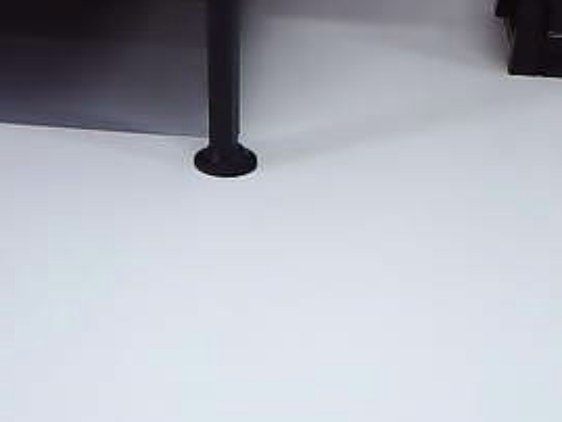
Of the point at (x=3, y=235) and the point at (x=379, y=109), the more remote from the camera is the point at (x=379, y=109).
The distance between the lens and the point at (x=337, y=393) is 0.292 meters.
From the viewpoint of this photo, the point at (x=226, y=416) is 0.282 meters away.
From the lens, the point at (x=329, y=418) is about 0.283 meters away.
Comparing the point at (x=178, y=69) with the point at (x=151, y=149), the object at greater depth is the point at (x=178, y=69).
